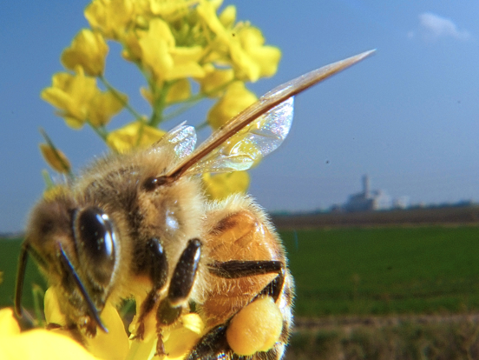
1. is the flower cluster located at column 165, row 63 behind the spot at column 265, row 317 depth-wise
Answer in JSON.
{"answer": true}
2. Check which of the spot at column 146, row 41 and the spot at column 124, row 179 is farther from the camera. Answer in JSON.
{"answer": "spot at column 146, row 41"}
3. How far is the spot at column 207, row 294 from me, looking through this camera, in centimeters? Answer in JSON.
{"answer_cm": 5.7}
